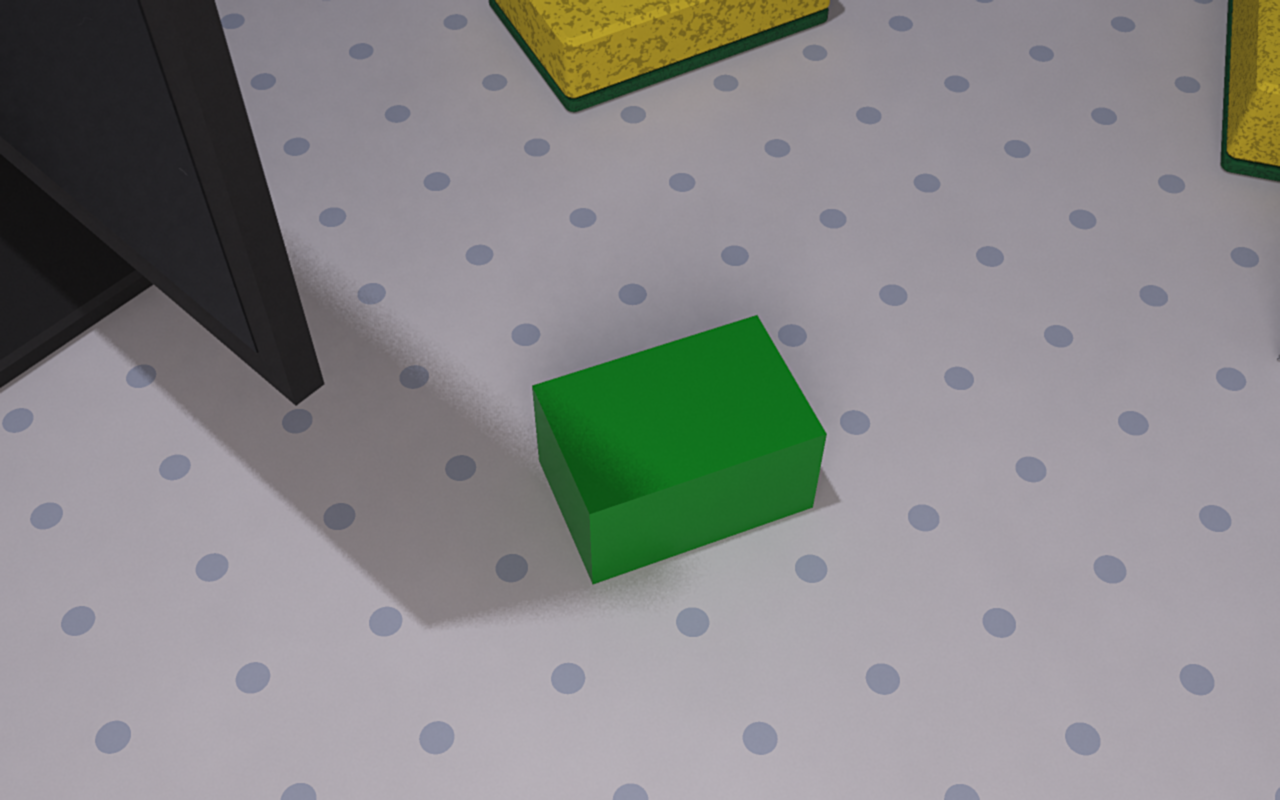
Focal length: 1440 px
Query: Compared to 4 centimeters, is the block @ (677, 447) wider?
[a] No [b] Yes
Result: b
